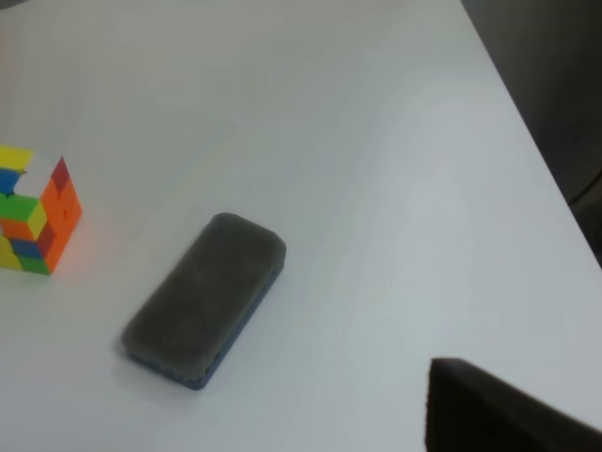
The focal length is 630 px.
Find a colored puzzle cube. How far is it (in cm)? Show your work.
Position in the image: (22, 209)
Endpoints: (9, 267), (29, 150)
Apparent span = √((29 - 9)² + (267 - 150)²) = 119 px
True span ≈ 7.3 cm
Distance = focal length × true span / apparent span = 630 × 7.3 / 119 = 38.6 cm
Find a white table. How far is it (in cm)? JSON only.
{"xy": [340, 137], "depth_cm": 50.0}
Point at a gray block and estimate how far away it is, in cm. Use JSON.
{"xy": [206, 298], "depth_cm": 37.8}
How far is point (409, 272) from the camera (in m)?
0.43
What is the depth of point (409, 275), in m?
0.43
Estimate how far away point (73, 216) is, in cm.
41.3
